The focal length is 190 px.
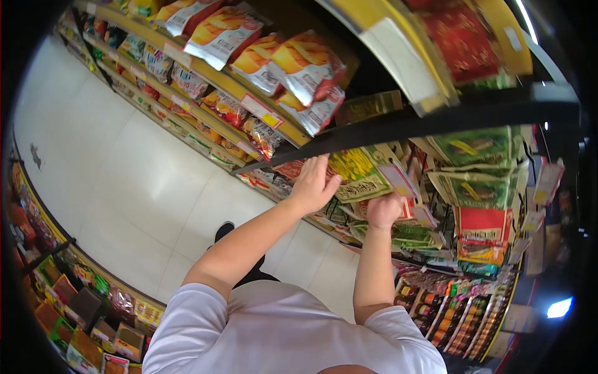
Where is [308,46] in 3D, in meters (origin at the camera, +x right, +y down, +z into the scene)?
(0.013, -0.214, 0.235)

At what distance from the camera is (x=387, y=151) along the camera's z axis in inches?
12.58

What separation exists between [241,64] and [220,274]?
0.36 meters

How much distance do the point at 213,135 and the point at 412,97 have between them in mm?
751

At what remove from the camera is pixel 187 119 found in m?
0.69

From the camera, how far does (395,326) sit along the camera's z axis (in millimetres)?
257

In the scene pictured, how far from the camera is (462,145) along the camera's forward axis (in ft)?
0.63

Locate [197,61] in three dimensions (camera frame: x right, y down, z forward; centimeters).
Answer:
(-19.8, -24.0, 26.9)

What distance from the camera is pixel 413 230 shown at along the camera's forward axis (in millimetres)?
600

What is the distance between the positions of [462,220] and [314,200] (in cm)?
38.9

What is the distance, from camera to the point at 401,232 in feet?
2.07

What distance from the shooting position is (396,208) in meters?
0.36

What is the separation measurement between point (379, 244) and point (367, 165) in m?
0.18

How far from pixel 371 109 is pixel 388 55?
272 millimetres

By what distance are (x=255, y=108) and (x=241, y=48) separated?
127 millimetres

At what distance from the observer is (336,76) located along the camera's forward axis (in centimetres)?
27.3

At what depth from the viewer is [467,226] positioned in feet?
1.12

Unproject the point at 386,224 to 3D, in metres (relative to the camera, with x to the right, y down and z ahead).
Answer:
(0.186, 0.081, 0.381)
